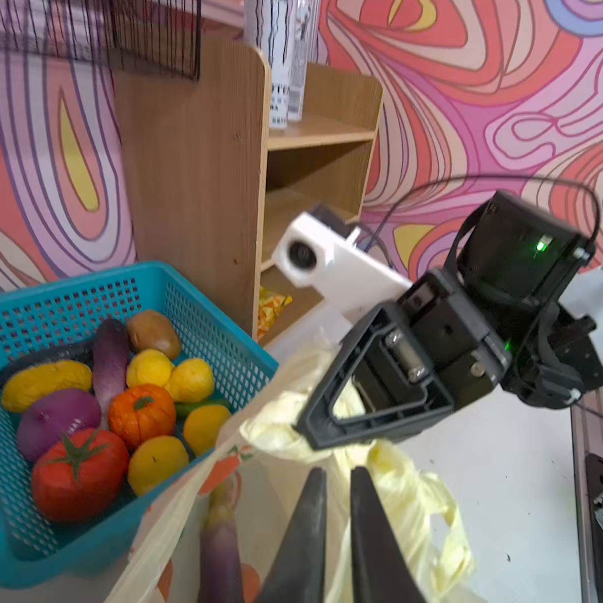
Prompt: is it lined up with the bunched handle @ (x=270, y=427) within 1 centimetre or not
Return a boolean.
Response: false

